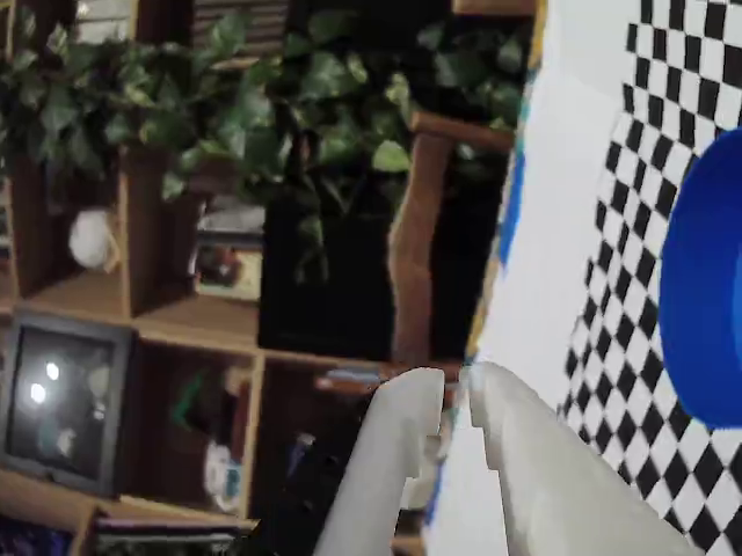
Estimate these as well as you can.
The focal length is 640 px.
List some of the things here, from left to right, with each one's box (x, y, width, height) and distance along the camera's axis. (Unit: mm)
- black picture frame: [0, 310, 134, 188], 1559 mm
- green ivy plant: [0, 10, 528, 269], 1036 mm
- wooden bookshelf: [0, 0, 512, 554], 1657 mm
- white round ball: [70, 210, 40, 59], 1610 mm
- book: [194, 244, 69, 57], 1612 mm
- book: [196, 231, 67, 19], 1572 mm
- book: [197, 196, 68, 40], 1572 mm
- book: [314, 368, 67, 28], 1391 mm
- wooden chair: [388, 112, 126, 256], 895 mm
- black white checkered cloth: [561, 0, 181, 556], 294 mm
- blue plastic bowl: [660, 129, 82, 298], 239 mm

